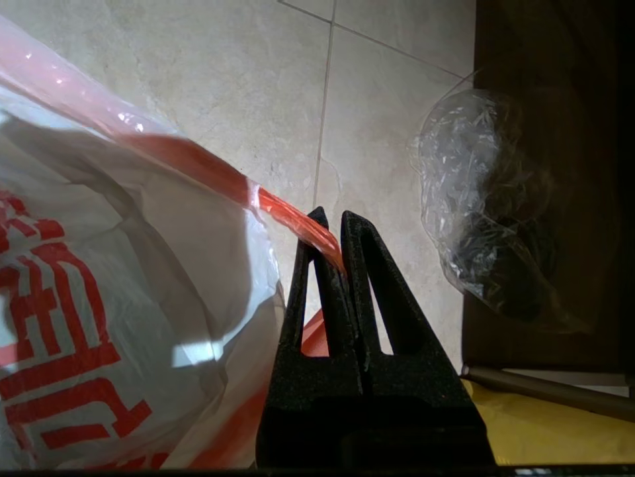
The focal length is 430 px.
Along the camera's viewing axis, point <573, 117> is 57.2 cm out.
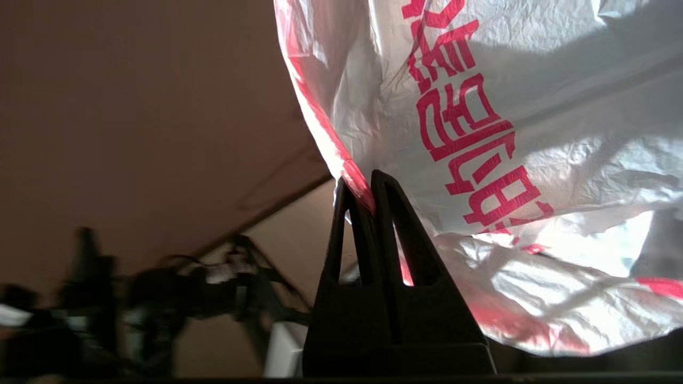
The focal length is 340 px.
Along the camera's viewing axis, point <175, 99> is 59.8 cm out.
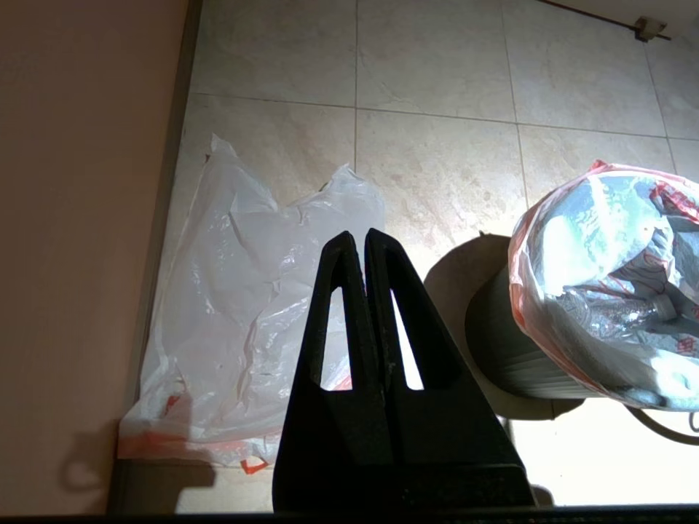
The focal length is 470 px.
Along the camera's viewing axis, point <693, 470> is 74.2 cm out.
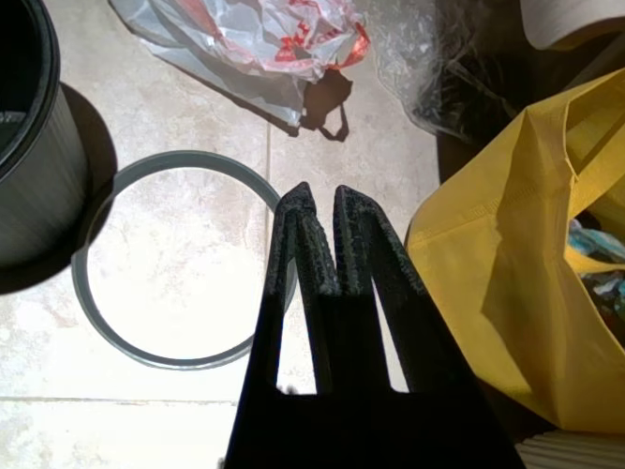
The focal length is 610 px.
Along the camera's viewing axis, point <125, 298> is 66.8 cm out.
